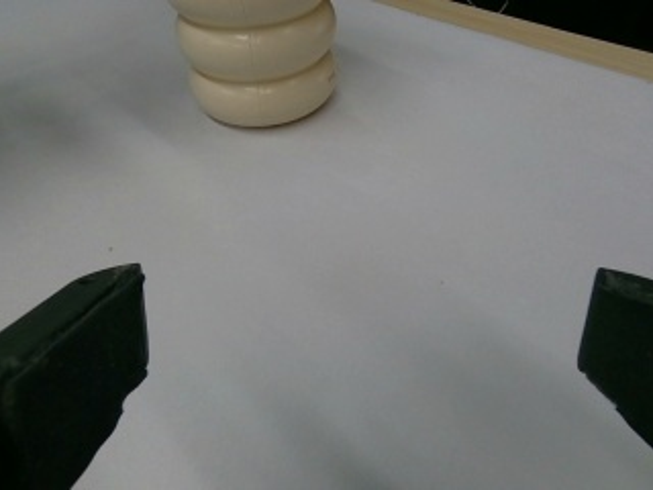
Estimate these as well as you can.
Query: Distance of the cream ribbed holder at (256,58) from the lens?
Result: 25.5 cm
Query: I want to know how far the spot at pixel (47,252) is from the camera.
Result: 23.2 cm
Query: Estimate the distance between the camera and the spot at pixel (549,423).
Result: 16.0 cm
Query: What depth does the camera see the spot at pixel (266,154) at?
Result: 27.7 cm
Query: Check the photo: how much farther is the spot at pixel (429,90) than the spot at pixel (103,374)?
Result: 24.5 cm
